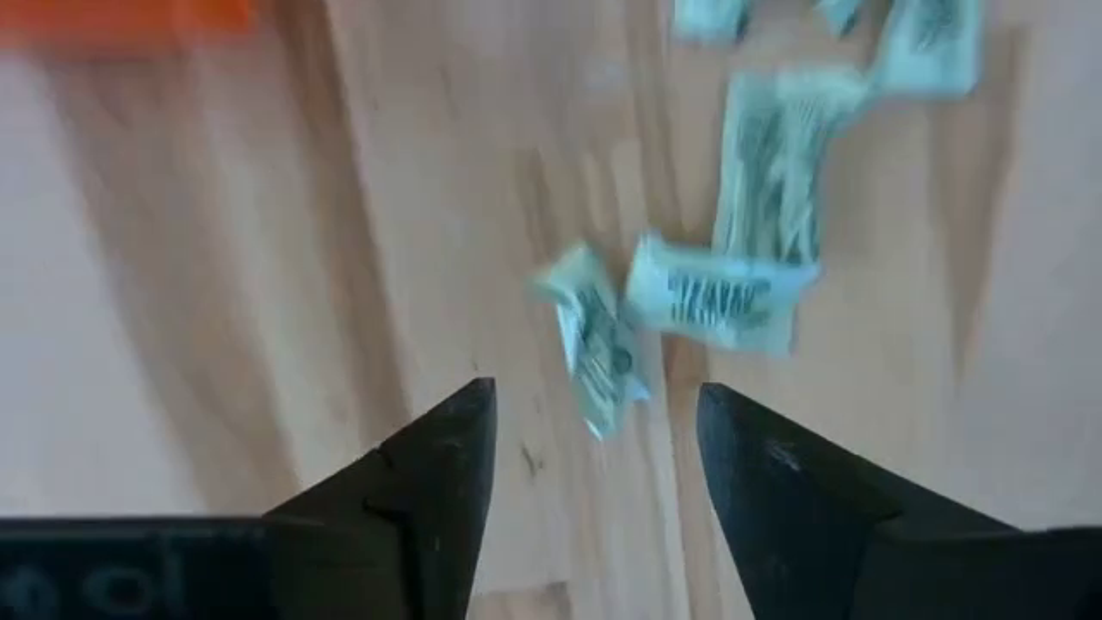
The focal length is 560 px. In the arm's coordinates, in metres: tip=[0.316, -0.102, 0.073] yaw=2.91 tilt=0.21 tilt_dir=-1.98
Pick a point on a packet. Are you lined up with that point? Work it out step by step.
Packet: at (594, 326)
Going straight down, the gripper lands at: (578, 341)
Offset right in the image ≈ 0.006 m
Offset up in the image ≈ 0.005 m
Image right, in the arm's axes = (cos(yaw), sin(yaw)) = (cos(2.91), sin(2.91)) = (-0.973, 0.230)
Image up, in the arm's axes = (-sin(yaw), cos(yaw)) = (-0.230, -0.973)
Move = offset right × image right + offset up × image up = 0.006 × (-0.973, 0.230) + 0.005 × (-0.230, -0.973) = (-0.007, -0.003) m
Goal = tip + move = (0.316, -0.102) + (-0.007, -0.003) = (0.309, -0.105) m
Distance to move = √((-0.007)² + (-0.003)²) = 0.008 m
Lined up (within 0.02 m)? 0.008 < 0.02, so yes
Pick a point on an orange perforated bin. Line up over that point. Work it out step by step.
Orange perforated bin: at (74, 28)
Going straight down, the gripper lands at: (578, 341)
Offset right in the image ≈ -0.148 m
Offset up in the image ≈ 0.095 m
Image right, in the arm's axes = (cos(yaw), sin(yaw)) = (cos(2.91), sin(2.91)) = (-0.973, 0.230)
Image up, in the arm's axes = (-sin(yaw), cos(yaw)) = (-0.230, -0.973)
Move = offset right × image right + offset up × image up = -0.148 × (-0.973, 0.230) + 0.095 × (-0.230, -0.973) = (0.122, -0.126) m
Goal = tip + move = (0.316, -0.102) + (0.122, -0.126) = (0.438, -0.228) m
Distance to move = √(0.122² + (-0.126)²) = 0.175 m
Lined up to begin with (within 0.02 m)? 0.175 ≥ 0.02, so no
